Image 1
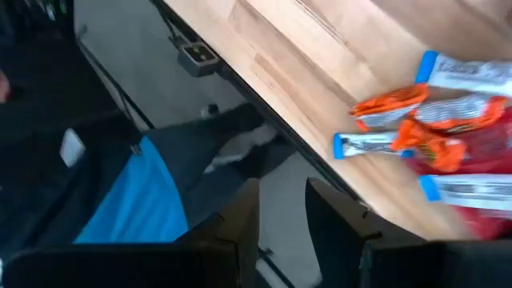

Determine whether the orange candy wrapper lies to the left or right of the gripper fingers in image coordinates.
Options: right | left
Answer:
right
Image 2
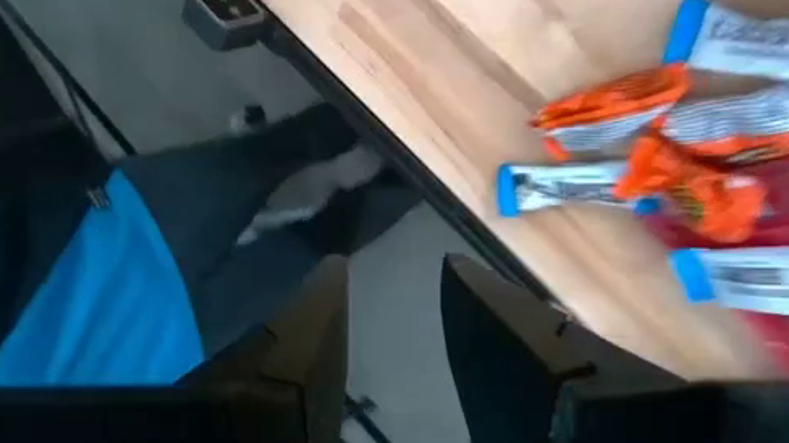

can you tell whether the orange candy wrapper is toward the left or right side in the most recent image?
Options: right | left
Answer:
right
